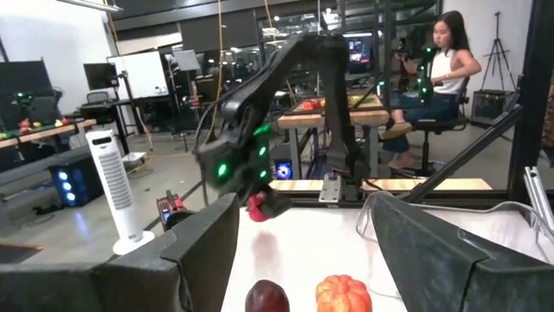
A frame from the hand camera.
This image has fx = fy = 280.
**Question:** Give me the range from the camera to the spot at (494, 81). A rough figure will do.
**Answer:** The spot at (494, 81) sits about 439 cm away.

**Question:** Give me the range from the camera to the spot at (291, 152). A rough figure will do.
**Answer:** The spot at (291, 152) sits about 227 cm away.

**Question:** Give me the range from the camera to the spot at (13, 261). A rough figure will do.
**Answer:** The spot at (13, 261) sits about 219 cm away.

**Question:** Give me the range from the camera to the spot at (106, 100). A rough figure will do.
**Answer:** The spot at (106, 100) sits about 367 cm away.

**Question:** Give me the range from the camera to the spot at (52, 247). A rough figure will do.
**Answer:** The spot at (52, 247) sits about 233 cm away.

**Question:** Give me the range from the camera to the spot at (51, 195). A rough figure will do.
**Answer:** The spot at (51, 195) sits about 318 cm away.

